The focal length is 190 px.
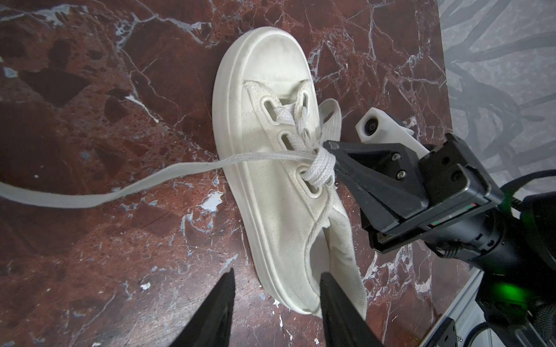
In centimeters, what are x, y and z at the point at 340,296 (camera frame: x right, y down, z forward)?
(2.4, 4.5, 7.5)

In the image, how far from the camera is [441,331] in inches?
15.01

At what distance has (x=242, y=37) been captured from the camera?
167mm

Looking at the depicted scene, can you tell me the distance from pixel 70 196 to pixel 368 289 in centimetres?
35.0

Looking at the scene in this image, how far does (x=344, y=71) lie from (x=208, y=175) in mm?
230

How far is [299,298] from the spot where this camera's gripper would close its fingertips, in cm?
8.0

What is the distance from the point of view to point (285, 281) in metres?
0.159

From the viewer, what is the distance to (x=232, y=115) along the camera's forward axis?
156 mm

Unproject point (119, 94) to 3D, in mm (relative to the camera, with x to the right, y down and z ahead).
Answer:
(-121, -56, 150)

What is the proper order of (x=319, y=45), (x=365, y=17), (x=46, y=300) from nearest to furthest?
(x=46, y=300) < (x=319, y=45) < (x=365, y=17)

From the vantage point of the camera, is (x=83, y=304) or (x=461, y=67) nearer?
(x=83, y=304)

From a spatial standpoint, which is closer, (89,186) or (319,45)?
(89,186)

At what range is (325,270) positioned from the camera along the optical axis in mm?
166

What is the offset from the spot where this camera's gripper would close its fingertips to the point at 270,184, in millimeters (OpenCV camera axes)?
(-4, -42, 58)

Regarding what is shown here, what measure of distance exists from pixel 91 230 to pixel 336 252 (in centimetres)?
19.1

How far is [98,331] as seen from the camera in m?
0.139

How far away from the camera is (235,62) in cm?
15.7

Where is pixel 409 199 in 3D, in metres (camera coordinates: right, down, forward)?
(0.094, 0.018, 0.139)

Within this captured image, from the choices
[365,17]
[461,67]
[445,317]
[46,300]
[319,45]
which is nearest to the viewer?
[46,300]

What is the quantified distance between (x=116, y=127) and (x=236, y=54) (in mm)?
107

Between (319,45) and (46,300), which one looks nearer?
(46,300)

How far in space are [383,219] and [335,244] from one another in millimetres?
45

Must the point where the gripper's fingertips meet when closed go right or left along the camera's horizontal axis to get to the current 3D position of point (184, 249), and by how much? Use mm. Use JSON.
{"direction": "left", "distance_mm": 79}

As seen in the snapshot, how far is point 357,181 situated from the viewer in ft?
0.501

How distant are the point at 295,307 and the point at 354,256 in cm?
6.8

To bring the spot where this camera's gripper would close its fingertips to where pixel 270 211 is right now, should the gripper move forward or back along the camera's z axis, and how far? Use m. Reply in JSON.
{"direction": "forward", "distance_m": 0.060}

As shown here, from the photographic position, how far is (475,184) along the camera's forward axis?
0.401 ft
